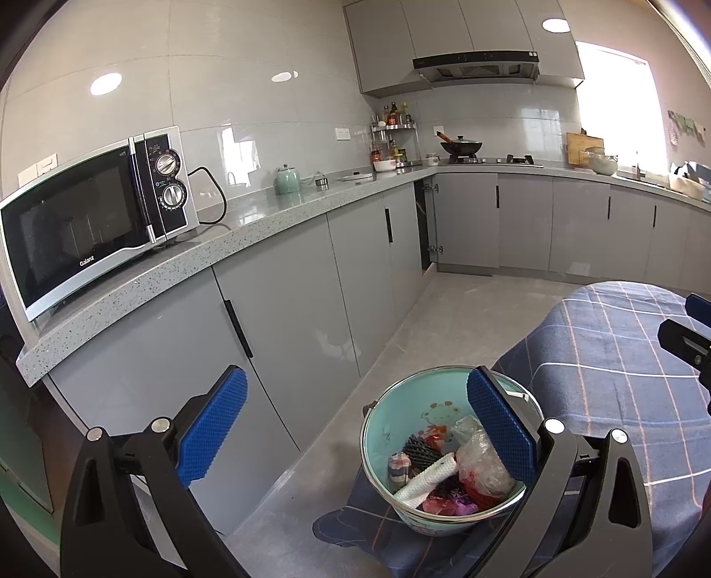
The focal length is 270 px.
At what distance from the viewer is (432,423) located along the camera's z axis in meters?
0.399

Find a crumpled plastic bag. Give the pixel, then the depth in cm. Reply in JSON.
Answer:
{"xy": [480, 462], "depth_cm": 26.5}

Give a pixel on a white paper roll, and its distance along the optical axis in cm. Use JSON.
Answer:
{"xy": [426, 483], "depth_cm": 29.0}

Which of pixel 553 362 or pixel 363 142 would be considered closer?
pixel 553 362

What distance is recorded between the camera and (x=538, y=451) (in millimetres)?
56

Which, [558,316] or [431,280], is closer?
[558,316]

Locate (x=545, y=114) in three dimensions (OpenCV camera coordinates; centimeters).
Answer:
(150.9, -141.3, 142.7)

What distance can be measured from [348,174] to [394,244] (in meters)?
0.882

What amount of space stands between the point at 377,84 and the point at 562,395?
2.295m

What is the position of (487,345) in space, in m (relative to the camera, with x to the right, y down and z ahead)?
(0.651, 0.261, 1.227)

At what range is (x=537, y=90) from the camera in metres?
1.358

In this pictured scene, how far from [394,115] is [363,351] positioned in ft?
6.287

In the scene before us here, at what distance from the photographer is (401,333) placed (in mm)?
1420

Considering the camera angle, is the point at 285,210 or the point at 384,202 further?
the point at 384,202

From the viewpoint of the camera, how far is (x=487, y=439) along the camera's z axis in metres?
0.280

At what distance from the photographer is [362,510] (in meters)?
0.364

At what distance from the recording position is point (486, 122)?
1719mm

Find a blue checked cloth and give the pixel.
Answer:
(599,356)

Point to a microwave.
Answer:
(89, 222)

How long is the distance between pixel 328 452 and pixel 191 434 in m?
0.928

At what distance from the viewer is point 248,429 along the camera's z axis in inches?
23.06

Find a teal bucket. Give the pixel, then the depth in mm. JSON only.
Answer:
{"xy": [399, 422], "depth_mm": 366}
